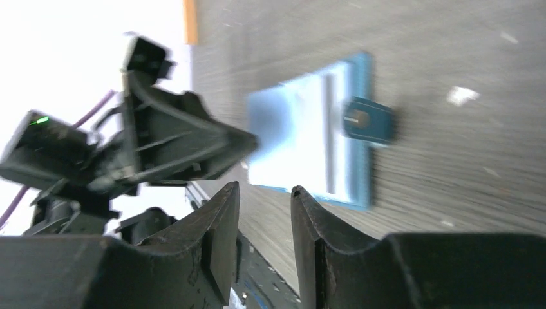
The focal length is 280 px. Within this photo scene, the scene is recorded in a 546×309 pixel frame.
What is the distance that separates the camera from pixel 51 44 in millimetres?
555

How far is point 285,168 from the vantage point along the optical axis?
0.859ft

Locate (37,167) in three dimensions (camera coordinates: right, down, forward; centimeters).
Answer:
(-21.1, 0.8, 25.0)

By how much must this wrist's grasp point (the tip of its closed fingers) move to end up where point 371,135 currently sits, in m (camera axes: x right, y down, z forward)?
(0.059, -0.030, 0.004)

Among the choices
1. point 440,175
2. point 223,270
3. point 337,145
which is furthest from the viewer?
point 337,145

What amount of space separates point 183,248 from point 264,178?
24.1 cm

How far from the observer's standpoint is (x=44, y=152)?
25.0 cm

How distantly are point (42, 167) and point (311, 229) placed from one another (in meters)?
0.276

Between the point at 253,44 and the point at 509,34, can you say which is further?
the point at 253,44

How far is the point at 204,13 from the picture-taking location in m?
0.498

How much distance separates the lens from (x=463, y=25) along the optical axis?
129 mm

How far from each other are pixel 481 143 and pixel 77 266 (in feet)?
0.499

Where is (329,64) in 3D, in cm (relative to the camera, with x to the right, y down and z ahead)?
(4.6, -7.2, 21.3)

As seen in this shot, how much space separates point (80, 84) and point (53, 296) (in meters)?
0.702

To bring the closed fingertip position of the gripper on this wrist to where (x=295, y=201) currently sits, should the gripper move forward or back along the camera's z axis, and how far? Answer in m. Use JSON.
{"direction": "back", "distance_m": 0.031}

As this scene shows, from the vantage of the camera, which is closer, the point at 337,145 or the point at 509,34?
the point at 509,34

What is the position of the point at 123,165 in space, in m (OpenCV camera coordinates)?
(-0.142, 0.007, 0.268)

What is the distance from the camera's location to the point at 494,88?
0.120 meters

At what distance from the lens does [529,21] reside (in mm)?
109

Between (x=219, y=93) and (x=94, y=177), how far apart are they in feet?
0.743

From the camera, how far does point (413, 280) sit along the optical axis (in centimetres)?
3.1

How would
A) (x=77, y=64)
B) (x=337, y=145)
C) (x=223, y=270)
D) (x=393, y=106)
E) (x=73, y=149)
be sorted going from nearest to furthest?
(x=223, y=270) < (x=393, y=106) < (x=337, y=145) < (x=73, y=149) < (x=77, y=64)

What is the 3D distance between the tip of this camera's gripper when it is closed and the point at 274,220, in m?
0.167

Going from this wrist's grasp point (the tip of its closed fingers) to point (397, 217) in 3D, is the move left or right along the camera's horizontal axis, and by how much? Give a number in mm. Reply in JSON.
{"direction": "right", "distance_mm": 80}

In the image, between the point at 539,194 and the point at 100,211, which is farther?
the point at 100,211

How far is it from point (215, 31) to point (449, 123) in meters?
0.406

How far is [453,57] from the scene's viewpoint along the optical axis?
0.440ft
